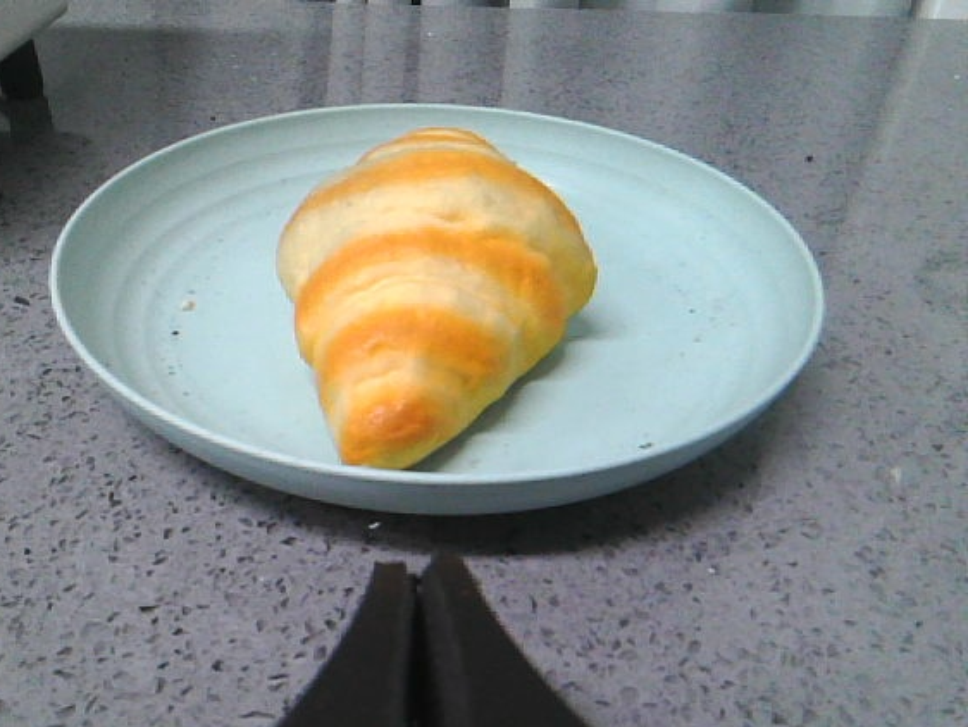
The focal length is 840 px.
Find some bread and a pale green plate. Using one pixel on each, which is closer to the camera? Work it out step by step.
Bread: pixel (426, 285), depth ≈ 19.4 cm
Pale green plate: pixel (126, 293), depth ≈ 24.1 cm
Depths: 19.4 < 24.1
Answer: bread
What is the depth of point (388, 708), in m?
0.08
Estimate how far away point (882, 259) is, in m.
0.29
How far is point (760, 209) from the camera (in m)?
0.25
